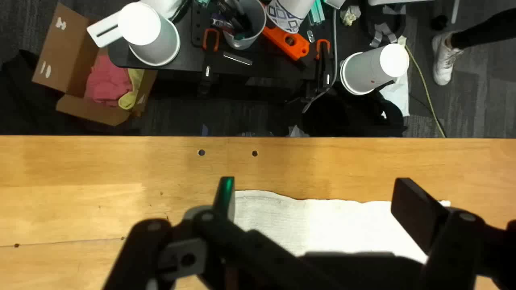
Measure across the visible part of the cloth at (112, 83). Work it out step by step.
Real span ~ 15.4 cm
Edges: (91, 73), (127, 91)
Apparent span = sqrt((127 - 91)**2 + (91 - 73)**2) = 40 px
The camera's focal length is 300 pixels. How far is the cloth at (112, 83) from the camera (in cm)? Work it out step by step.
Distance = focal length * real span / apparent span = 300 * 15.4 / 40 = 115.5 cm
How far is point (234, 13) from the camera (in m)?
0.51
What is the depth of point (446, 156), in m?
0.53
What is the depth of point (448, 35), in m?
1.46
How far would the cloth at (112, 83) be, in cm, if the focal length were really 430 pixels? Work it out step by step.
Distance = focal length * real span / apparent span = 430 * 15.4 / 40 = 165.6 cm
